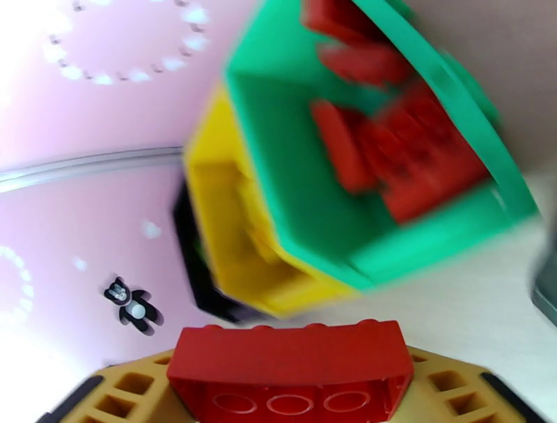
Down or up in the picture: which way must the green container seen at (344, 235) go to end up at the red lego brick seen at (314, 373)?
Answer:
Down
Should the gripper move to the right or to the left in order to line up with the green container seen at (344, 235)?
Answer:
Right
